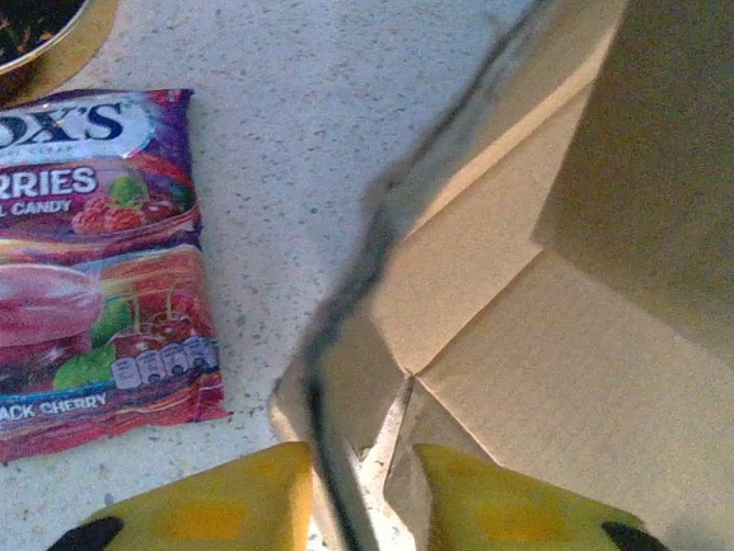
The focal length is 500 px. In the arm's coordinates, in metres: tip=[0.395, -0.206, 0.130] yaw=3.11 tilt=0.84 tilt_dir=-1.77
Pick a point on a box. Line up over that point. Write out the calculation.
Box: at (583, 367)
Where the gripper would land: (311, 470)
Offset right in the picture ≈ 0.126 m
Offset up in the picture ≈ 0.045 m
Picture right, in the arm's axes = (cos(yaw), sin(yaw)) = (cos(3.11), sin(3.11)) = (-1.000, 0.032)
Picture up, in the arm's axes = (-sin(yaw), cos(yaw)) = (-0.032, -1.000)
Move = offset right × picture right + offset up × picture up = 0.126 × (-1.000, 0.032) + 0.045 × (-0.032, -1.000) = (-0.127, -0.041) m
Target = tip + move = (0.395, -0.206) + (-0.127, -0.041) = (0.268, -0.247) m
Length of the move = √((-0.127)² + (-0.041)²) = 0.133 m
Lined up before moving (within 0.02 m)? 0.133 ≥ 0.02, so no
